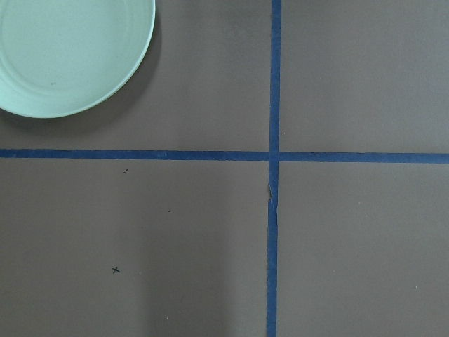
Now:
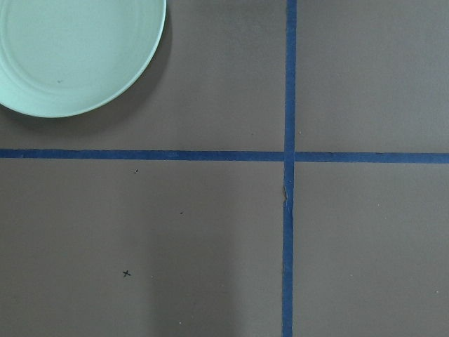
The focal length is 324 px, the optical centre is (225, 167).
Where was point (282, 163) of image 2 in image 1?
[267, 162]
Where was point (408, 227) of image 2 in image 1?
[388, 224]
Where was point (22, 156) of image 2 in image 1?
[15, 155]
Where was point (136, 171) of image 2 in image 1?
[126, 170]
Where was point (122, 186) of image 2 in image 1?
[112, 185]
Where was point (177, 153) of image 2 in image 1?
[165, 153]
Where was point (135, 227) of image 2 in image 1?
[125, 224]
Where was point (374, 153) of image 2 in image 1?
[355, 153]
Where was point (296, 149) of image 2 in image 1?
[280, 149]
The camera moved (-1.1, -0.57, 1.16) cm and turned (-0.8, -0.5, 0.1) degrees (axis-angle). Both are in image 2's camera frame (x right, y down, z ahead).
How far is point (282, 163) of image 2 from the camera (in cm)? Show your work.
Same point in image 1: (267, 162)
Lens distortion: small
Corrected for the turn = (267, 162) rotated by (0.8, 0.5, -0.1) degrees = (270, 157)
Shift in x = 270 - 282 = -12 px
Pixels from centre = 270 - 225 = 45 px
Depth = (focal length · move right - pixels from centre · move ahead) / shift = (324 · (-1.1) - 45 · 1.16) / (-12) = (-356.4 - 52.2) / (-12) = -408.6 / (-12) = 34.1 cm
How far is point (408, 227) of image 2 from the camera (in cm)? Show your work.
Same point in image 1: (388, 224)
Lens distortion: small
Corrected for the turn = (388, 224) rotated by (0.8, 0.5, -0.1) degrees = (391, 219)
Shift in x = 391 - 408 = -17 px
Pixels from centre = 391 - 225 = 166 px
Depth = (focal length · move right - pixels from centre · move ahead) / shift = (324 · (-1.1) - 166 · 1.16) / (-17) = (-356.4 - 192.56) / (-17) = -548.96 / (-17) = 32.3 cm
